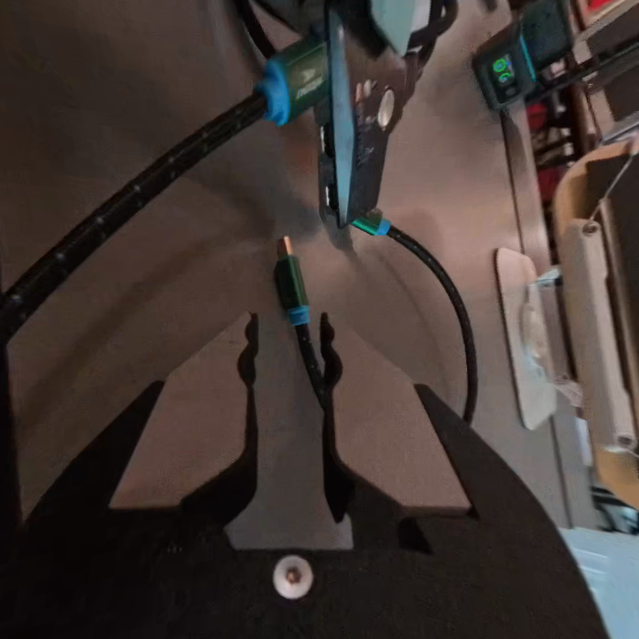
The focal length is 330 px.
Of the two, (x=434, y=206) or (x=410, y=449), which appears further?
(x=434, y=206)

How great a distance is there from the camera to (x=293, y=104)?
0.124 m

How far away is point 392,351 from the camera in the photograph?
0.794 feet

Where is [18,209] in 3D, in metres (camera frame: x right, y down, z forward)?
(-0.096, -0.034, 0.101)

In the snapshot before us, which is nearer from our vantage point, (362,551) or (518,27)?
(362,551)

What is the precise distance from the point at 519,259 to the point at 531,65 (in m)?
0.233

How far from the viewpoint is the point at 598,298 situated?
31.9 centimetres

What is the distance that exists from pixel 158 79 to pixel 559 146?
4214 millimetres

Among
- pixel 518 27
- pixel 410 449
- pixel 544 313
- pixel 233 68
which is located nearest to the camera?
pixel 410 449

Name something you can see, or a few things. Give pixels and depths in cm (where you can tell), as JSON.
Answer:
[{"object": "green display", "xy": [504, 70], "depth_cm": 47.1}, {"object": "small green plug", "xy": [369, 223]}, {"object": "switch", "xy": [360, 156], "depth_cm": 16.5}]

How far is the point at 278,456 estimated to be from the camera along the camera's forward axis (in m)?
0.156

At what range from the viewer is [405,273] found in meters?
0.273

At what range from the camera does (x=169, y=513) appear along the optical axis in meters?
0.057

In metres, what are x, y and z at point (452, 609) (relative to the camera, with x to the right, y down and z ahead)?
(0.018, 0.041, 0.045)

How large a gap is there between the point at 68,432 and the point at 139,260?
66 millimetres

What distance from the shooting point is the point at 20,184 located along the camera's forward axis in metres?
0.103

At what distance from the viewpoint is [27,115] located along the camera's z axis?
0.108 meters

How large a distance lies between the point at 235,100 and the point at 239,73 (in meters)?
0.017
